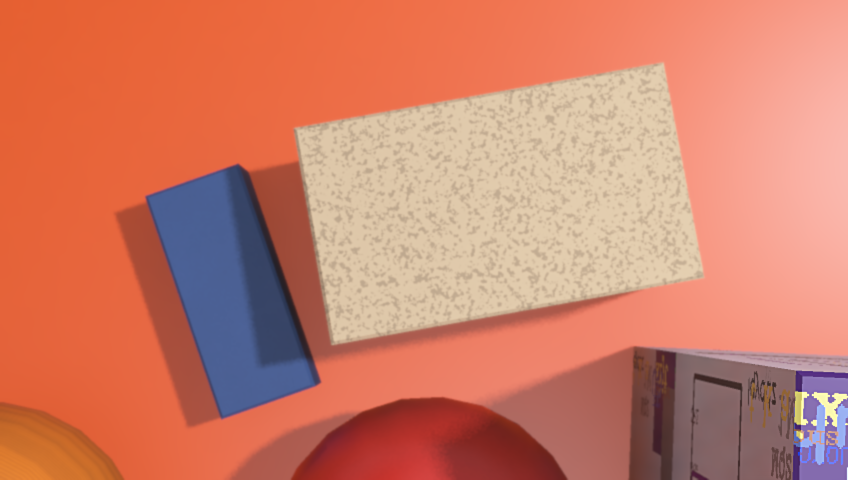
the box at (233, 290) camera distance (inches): 13.6
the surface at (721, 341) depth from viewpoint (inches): 14.4
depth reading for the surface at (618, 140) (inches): 12.1
